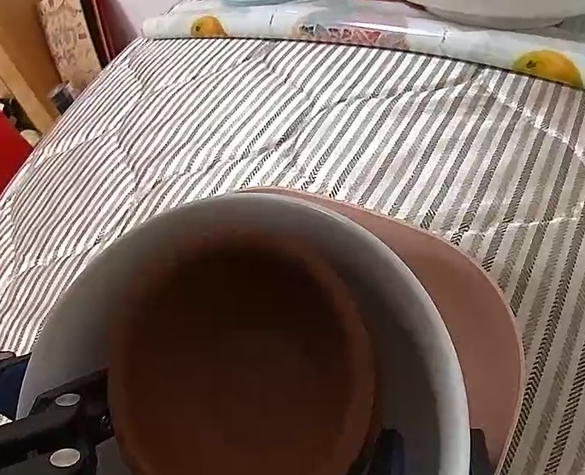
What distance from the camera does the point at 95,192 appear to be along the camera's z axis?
0.292 metres

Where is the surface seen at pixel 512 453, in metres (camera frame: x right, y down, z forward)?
(0.072, 0.073, 0.135)

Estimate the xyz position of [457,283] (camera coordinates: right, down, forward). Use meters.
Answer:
(0.049, 0.013, 0.136)

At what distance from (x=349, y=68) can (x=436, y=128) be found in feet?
0.268

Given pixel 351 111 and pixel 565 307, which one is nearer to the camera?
pixel 565 307

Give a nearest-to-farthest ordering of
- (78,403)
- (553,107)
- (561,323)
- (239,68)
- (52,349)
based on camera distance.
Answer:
(78,403)
(52,349)
(561,323)
(553,107)
(239,68)

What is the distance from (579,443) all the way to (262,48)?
31.4 cm

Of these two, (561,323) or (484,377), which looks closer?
(484,377)

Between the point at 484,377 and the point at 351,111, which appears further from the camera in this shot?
the point at 351,111

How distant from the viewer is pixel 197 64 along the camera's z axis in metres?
0.343

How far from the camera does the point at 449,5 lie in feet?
0.787

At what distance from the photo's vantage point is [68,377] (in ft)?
0.426

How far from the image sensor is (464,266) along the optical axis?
13.9cm

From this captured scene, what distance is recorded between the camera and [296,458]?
0.108 m

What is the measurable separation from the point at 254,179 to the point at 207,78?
0.400ft

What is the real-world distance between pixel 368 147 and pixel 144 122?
170mm

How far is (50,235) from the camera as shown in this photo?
0.286 metres

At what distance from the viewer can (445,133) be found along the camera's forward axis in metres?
0.226

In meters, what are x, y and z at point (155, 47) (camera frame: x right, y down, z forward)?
(-0.131, -0.170, 0.390)

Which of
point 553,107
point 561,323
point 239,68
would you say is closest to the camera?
point 561,323

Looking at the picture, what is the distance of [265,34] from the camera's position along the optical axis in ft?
1.050

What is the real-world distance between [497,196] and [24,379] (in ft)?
0.640

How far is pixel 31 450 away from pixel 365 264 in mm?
92
